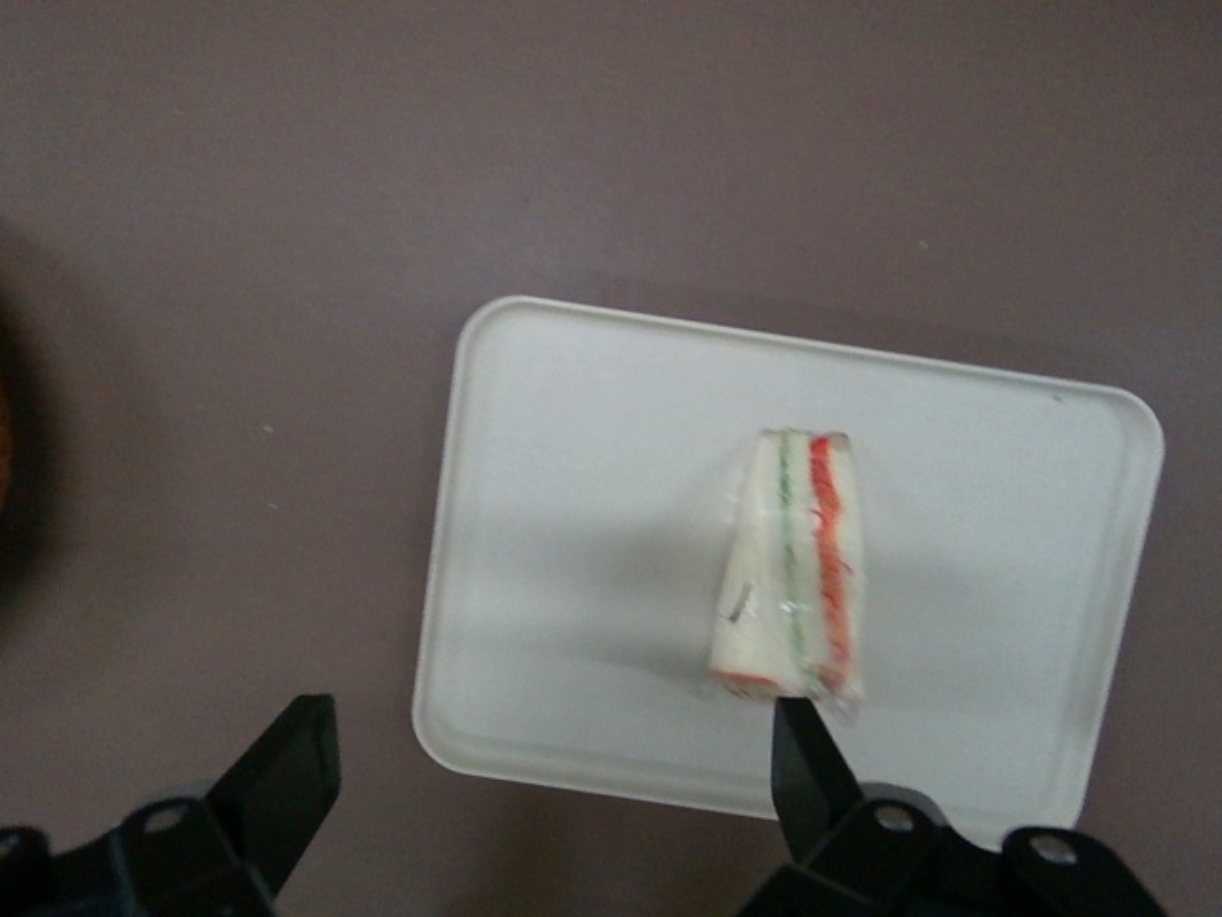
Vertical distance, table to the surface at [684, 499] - 0 millimetres.
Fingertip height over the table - 246 millimetres.
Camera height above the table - 403 millimetres.
